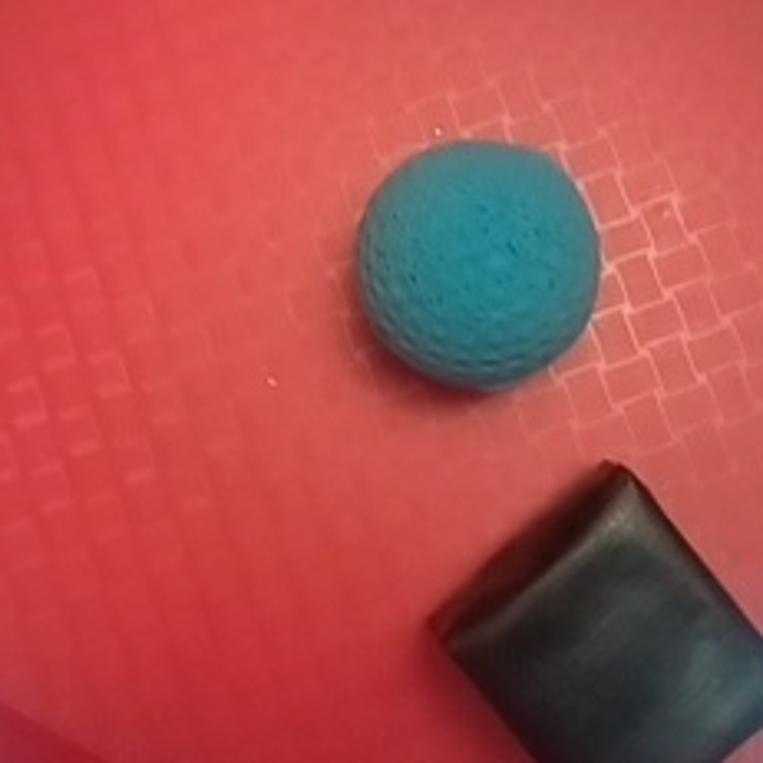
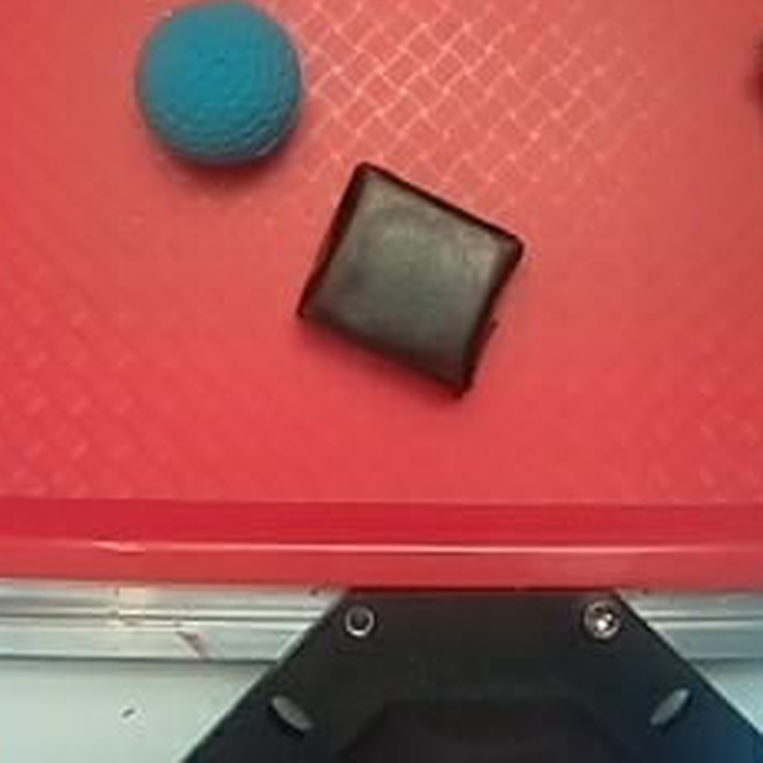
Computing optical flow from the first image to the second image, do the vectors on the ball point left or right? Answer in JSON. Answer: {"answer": "left"}
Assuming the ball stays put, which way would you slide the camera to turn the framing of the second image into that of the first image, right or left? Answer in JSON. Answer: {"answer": "left"}
